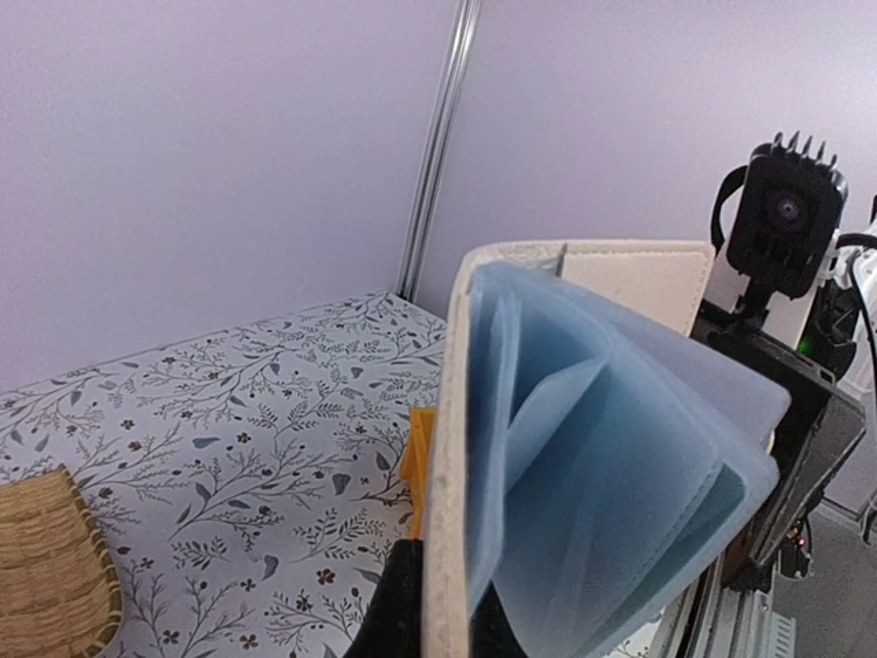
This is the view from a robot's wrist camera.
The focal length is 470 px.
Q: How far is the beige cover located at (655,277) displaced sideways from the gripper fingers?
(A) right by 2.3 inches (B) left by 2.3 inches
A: A
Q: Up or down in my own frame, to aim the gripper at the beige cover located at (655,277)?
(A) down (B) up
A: B
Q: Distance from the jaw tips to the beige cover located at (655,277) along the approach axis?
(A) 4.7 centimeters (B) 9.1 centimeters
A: A
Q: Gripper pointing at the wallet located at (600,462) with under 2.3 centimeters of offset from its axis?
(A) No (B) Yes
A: A
